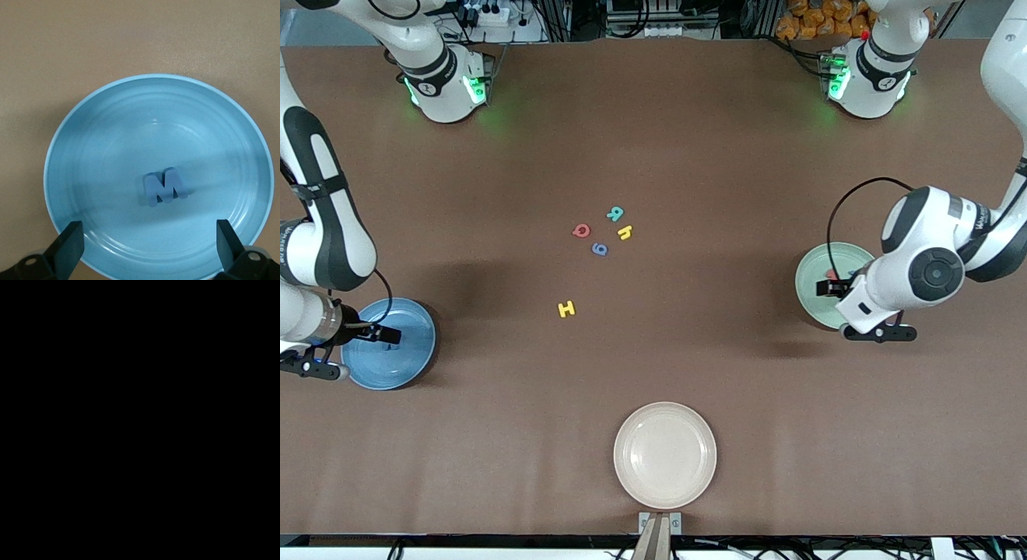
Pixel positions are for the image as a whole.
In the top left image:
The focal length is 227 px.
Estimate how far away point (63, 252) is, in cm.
11.9
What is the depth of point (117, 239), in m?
0.22
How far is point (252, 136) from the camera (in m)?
0.19
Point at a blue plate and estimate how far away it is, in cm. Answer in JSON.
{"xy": [94, 128], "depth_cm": 19.7}
